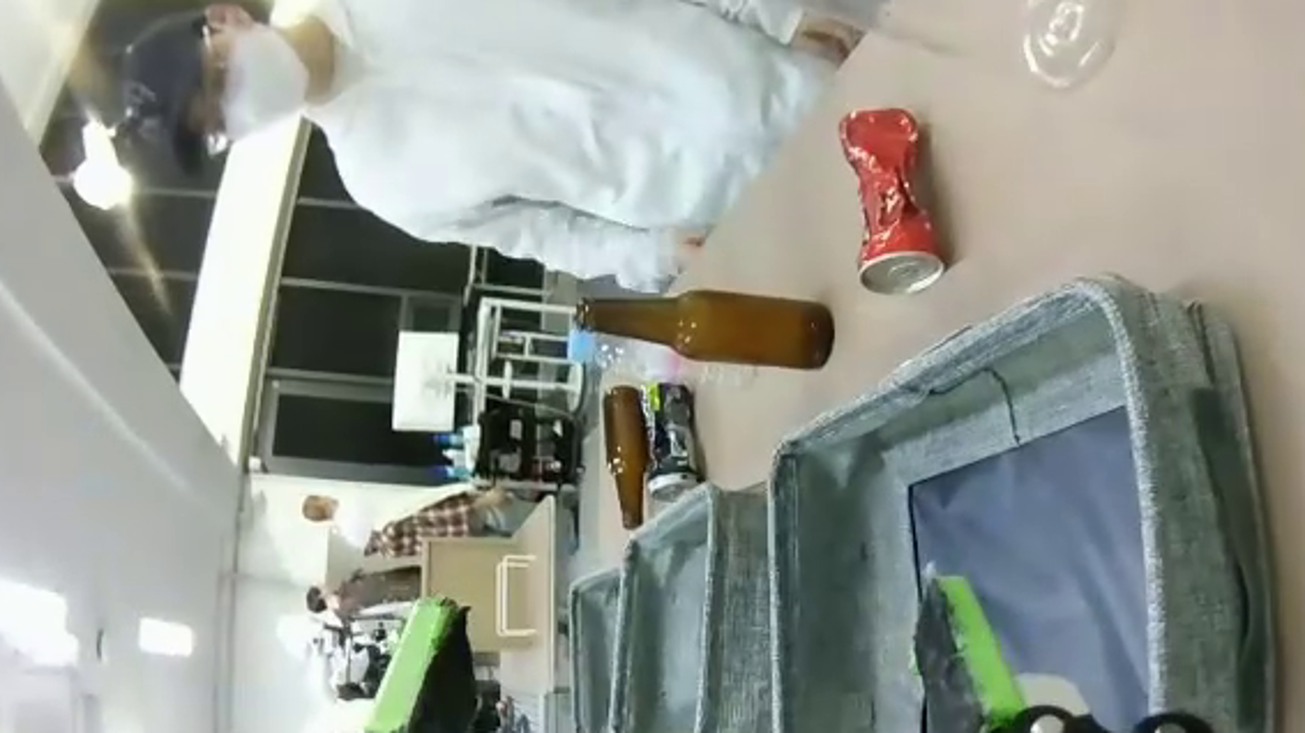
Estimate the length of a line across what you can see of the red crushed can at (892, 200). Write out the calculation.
True span ≈ 12.2 cm
Opposite edges: (879, 108), (905, 291)
Apparent span = √((905 − 879)² + (291 − 108)²) = 185 px
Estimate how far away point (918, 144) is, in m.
0.52
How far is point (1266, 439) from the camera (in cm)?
26.7
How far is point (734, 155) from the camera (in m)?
1.04
